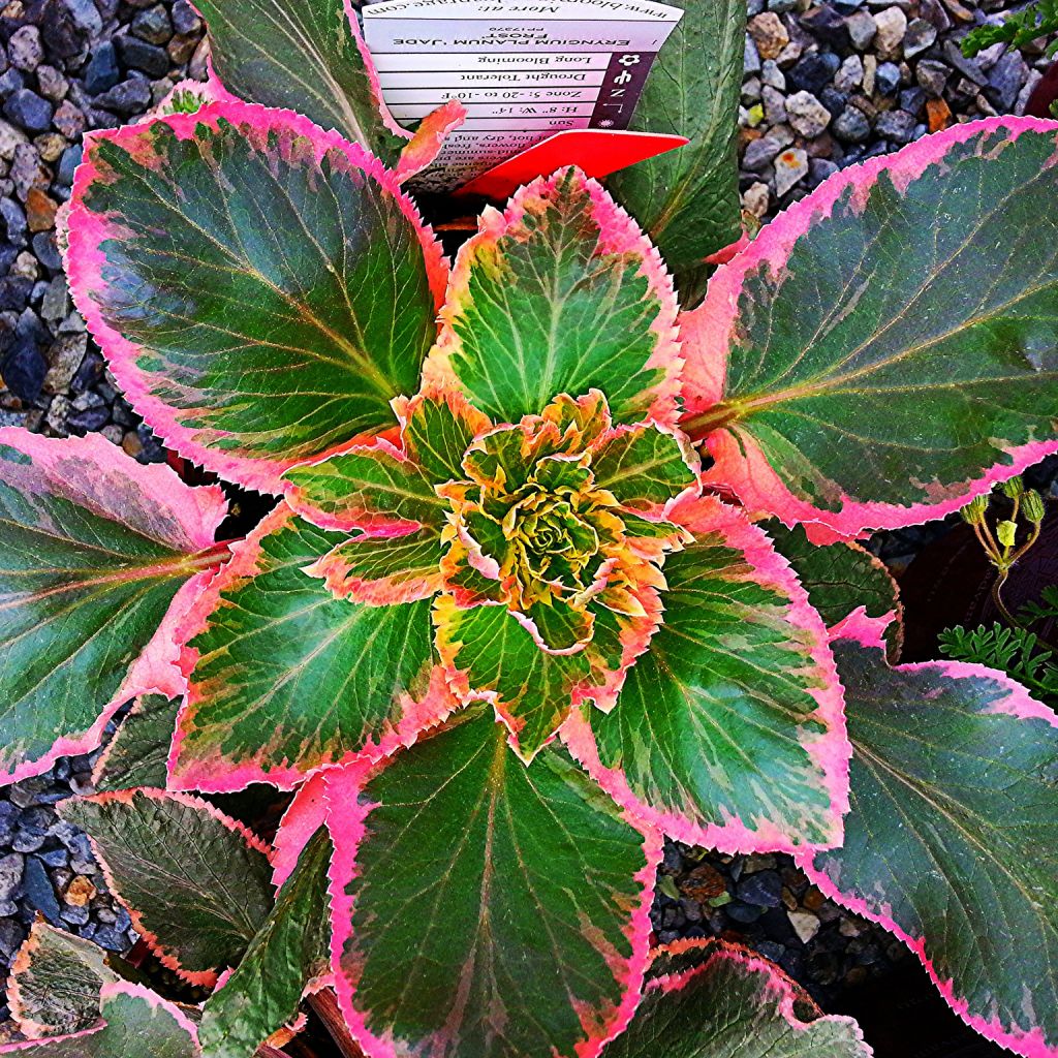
The plant rosette center width, in mm? Reply in plain English.
Answer: To grasp the plant rosette center, the gripper must open about 71 mm.
The pink-edged leaf seen at column 253, row 283 width, in mm? Reply in plain English.
Answer: To grasp the pink-edged leaf seen at column 253, row 283, the gripper must open about 63 mm.
Can you measure the pink-edged leaf seen at column 253, row 283 to the plant rosette center seen at column 514, row 542, in mm? Reply in plain English.
Answer: The distance from the pink-edged leaf seen at column 253, row 283 to the plant rosette center seen at column 514, row 542 is 68 mm.
The plant rosette center — depth, in mm? Reply in plain English.
Answer: Looking through the camera, the plant rosette center is about 312 mm away.
